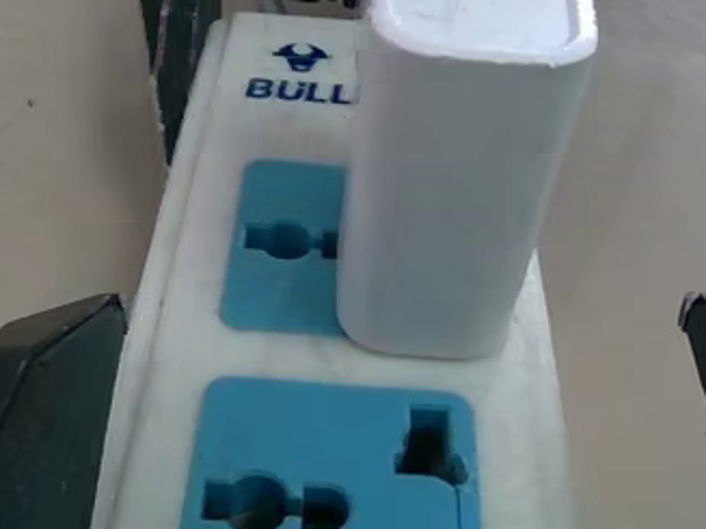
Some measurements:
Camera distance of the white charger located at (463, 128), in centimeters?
about 9.4 cm

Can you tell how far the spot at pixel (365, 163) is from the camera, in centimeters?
about 10.1 cm

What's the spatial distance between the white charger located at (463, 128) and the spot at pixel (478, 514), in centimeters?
about 4.6 cm

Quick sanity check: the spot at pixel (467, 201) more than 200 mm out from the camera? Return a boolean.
false

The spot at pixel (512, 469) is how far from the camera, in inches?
about 4.2 in

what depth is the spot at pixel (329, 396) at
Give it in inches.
about 4.3 in

